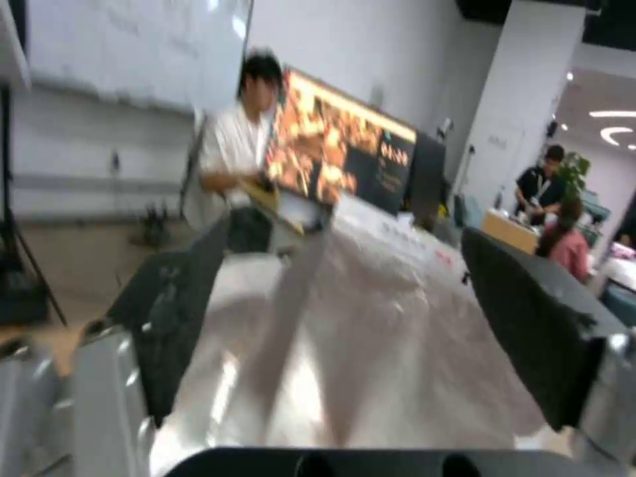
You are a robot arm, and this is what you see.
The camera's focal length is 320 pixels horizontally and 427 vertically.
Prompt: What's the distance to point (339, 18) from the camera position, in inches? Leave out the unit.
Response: 135.8

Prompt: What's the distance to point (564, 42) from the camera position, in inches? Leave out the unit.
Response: 168.7

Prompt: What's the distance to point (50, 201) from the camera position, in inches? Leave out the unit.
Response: 91.7

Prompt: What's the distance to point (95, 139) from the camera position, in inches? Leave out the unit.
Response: 95.6

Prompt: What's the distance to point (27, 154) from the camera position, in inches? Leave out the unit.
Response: 85.0

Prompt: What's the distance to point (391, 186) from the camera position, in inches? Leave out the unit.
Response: 55.2

